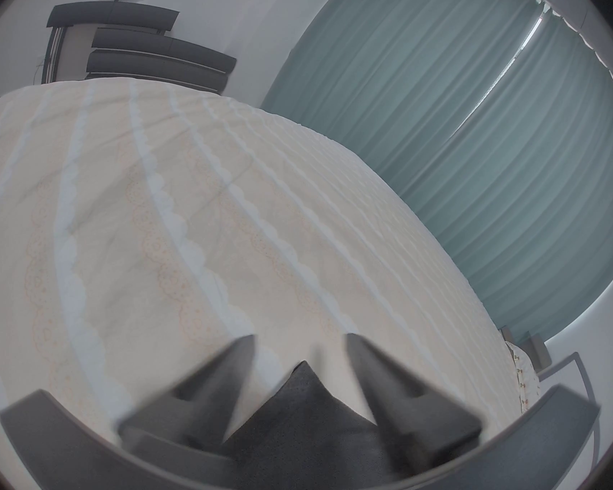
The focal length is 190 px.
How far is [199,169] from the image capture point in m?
0.171

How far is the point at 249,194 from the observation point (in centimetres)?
19.2

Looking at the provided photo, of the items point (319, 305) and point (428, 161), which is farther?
point (428, 161)

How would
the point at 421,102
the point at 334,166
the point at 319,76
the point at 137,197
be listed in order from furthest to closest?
the point at 319,76 > the point at 421,102 > the point at 334,166 > the point at 137,197

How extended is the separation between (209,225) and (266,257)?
0.053m

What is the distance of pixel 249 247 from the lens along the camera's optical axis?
148 millimetres

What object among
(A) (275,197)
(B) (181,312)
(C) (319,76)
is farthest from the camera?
(C) (319,76)

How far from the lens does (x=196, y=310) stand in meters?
0.094

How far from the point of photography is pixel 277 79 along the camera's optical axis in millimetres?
1493

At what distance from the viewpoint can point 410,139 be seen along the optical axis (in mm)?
1044

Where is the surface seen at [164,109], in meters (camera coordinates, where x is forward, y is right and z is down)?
(0.202, -0.220, -0.214)

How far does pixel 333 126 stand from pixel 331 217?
1408 millimetres

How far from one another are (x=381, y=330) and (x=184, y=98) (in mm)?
494

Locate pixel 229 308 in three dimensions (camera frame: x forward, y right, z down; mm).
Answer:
(107, -48, 39)

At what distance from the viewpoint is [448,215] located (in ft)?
3.364

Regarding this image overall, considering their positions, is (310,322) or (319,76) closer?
(310,322)

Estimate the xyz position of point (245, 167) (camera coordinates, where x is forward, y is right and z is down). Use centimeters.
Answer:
(22.4, -7.8, -10.0)

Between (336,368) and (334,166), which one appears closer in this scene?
(336,368)

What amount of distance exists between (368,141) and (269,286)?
4.617 ft

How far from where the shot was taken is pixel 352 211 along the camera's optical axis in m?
0.334

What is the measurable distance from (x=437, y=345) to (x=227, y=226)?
31.7 centimetres

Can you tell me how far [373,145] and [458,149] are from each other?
0.567 meters

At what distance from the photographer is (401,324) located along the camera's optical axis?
0.203 metres
